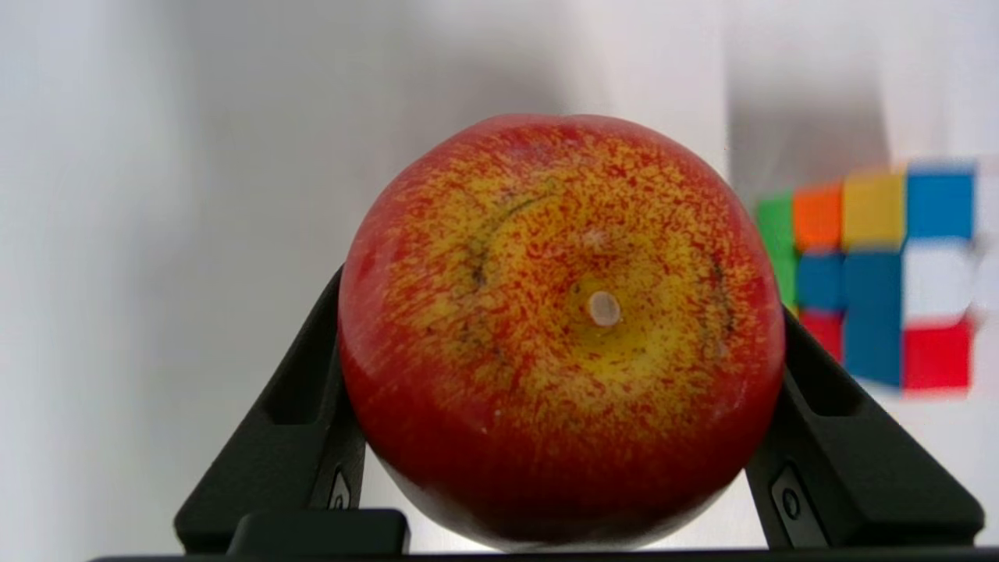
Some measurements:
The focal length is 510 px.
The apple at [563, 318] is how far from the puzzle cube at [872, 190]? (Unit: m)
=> approx 0.106 meters
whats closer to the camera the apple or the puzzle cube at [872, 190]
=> The apple is in front.
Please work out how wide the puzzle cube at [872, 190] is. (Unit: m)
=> Best guess: 0.015 meters.
